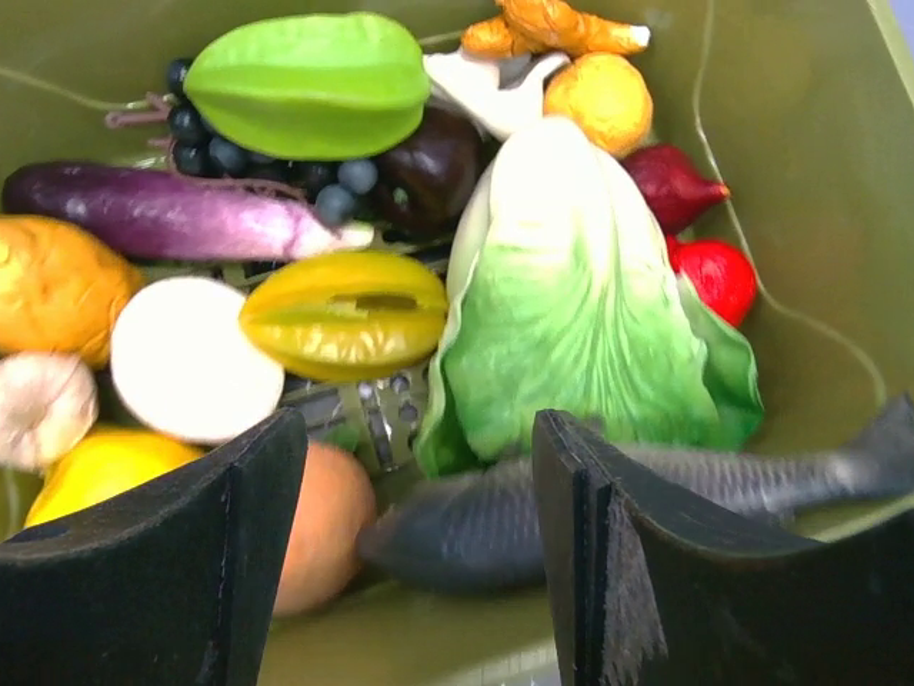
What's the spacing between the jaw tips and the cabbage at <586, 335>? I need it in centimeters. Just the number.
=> 11.4
